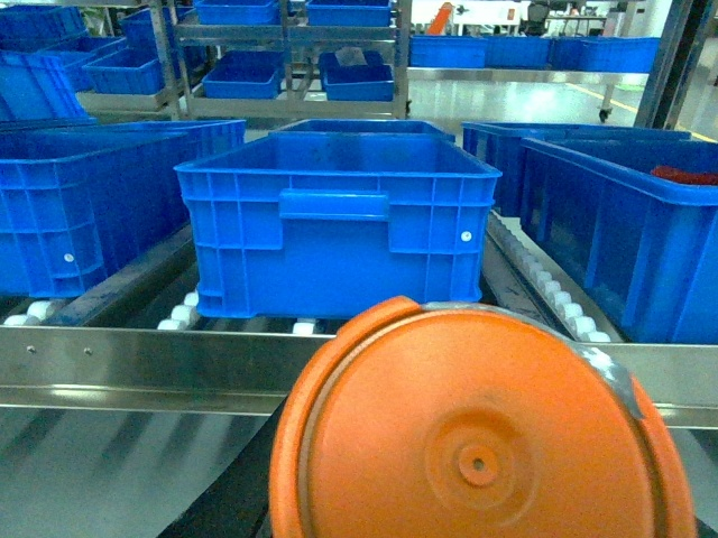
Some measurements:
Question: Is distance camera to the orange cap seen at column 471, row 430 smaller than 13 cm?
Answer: yep

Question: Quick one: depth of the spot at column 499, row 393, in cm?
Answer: 7.2 cm

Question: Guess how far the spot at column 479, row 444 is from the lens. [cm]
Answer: 7.0 cm

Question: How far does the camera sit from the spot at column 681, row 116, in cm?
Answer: 102.8 cm

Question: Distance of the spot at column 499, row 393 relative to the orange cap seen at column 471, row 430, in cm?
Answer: 0.7 cm

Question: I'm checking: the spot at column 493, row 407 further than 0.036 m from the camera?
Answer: yep

